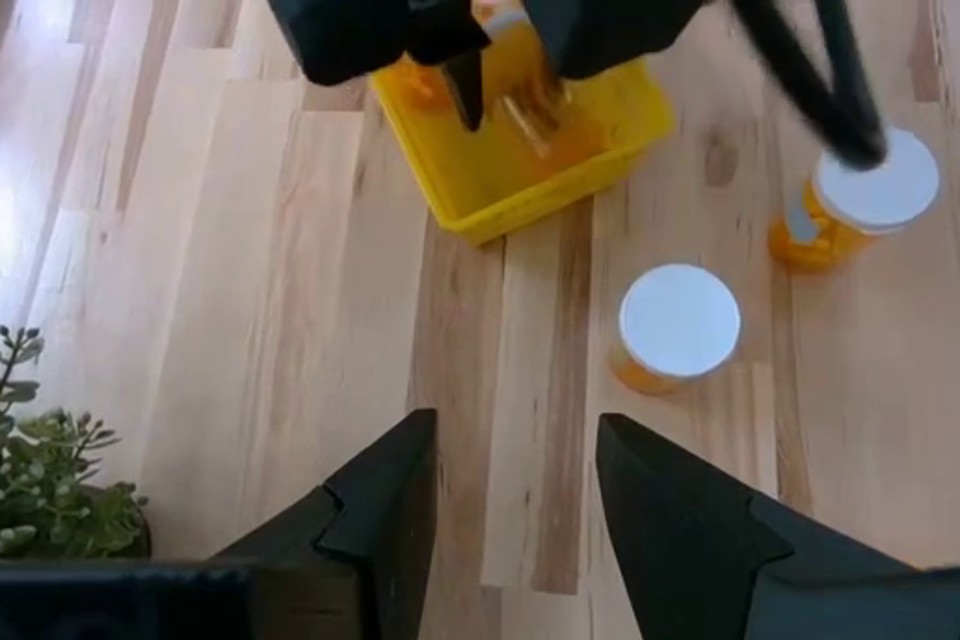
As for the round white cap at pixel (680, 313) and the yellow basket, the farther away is the yellow basket.
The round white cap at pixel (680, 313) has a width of 0.045 metres.
